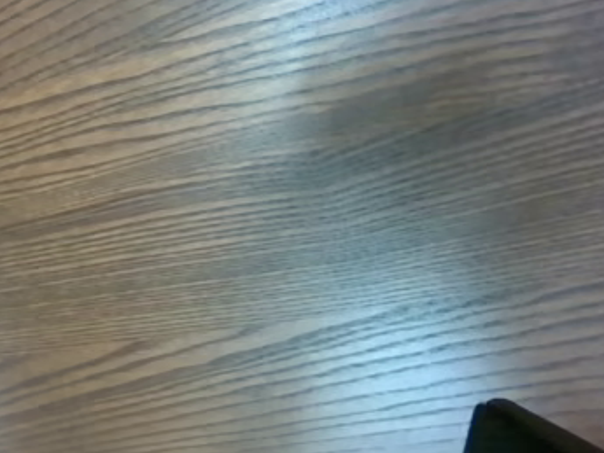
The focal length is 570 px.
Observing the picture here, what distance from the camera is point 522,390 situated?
317 mm

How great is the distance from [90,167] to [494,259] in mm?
215

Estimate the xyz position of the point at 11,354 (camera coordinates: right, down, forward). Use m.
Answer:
(-0.198, 0.088, 0.361)

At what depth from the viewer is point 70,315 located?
1.123 feet

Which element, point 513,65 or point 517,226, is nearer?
point 513,65

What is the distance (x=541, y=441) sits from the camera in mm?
83

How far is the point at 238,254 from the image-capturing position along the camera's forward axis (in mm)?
311

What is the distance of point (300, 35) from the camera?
0.267 metres

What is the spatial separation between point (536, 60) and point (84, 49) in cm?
21.3

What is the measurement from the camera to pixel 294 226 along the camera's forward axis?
0.987 feet

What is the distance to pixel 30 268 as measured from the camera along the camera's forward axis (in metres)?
0.334

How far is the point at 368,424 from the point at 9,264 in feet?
0.783

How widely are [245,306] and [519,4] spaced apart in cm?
19.6

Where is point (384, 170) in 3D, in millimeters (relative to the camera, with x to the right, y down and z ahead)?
(38, -27, 284)

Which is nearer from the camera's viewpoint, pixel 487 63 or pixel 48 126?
pixel 487 63

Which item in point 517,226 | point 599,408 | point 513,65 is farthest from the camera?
point 599,408

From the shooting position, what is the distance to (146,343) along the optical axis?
34.1cm

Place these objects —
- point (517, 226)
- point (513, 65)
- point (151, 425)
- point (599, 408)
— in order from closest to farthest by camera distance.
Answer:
point (513, 65), point (517, 226), point (599, 408), point (151, 425)

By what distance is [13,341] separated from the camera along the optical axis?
35.7 centimetres

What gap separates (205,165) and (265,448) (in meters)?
0.183

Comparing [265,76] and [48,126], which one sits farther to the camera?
[48,126]

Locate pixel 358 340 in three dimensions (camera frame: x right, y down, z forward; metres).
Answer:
(0.029, 0.062, 0.320)

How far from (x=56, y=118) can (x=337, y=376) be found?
214mm
